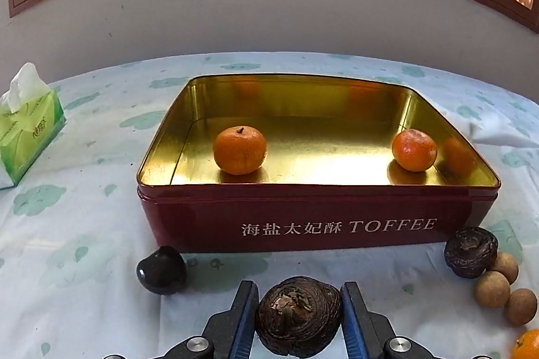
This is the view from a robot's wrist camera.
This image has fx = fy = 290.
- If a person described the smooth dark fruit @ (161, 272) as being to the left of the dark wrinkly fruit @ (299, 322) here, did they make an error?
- No
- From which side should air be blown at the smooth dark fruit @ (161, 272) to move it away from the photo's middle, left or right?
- Right
